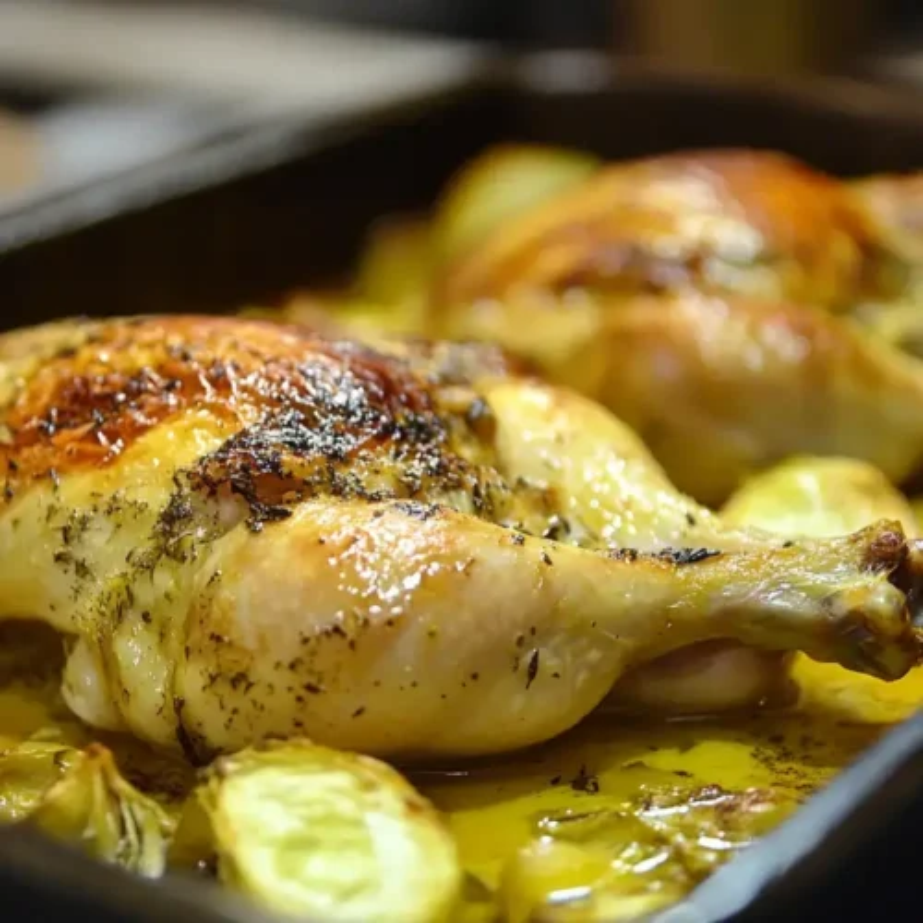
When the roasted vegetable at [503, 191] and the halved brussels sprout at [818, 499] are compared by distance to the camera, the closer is the halved brussels sprout.
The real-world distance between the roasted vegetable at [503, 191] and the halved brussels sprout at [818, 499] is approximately 196 mm.
